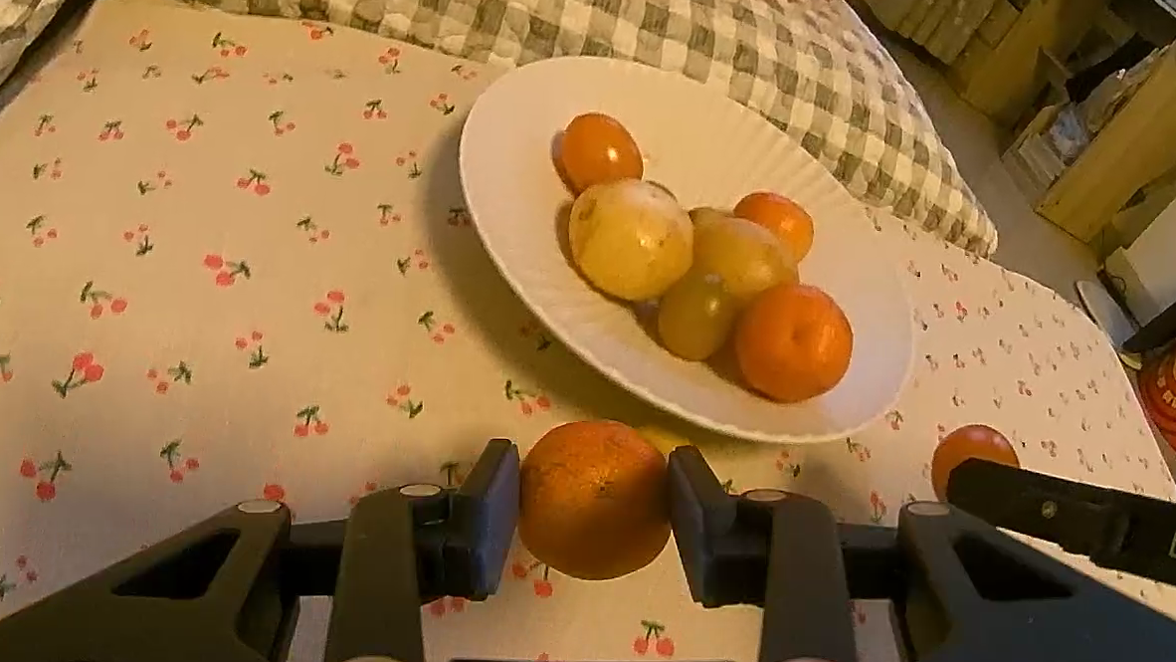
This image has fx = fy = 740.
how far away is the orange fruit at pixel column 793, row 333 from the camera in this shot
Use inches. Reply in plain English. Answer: The camera sees the orange fruit at pixel column 793, row 333 at a depth of 9.7 in.
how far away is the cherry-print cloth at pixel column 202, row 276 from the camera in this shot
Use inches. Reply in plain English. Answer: The camera sees the cherry-print cloth at pixel column 202, row 276 at a depth of 9.1 in.
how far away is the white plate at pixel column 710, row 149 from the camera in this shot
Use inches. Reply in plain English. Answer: The camera sees the white plate at pixel column 710, row 149 at a depth of 14.4 in.
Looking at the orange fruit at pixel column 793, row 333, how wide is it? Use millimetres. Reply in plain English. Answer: The true width of the orange fruit at pixel column 793, row 333 is 42 mm.
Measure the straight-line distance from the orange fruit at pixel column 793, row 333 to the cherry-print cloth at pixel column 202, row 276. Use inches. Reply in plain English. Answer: From the orange fruit at pixel column 793, row 333 to the cherry-print cloth at pixel column 202, row 276 it is 8.1 in.
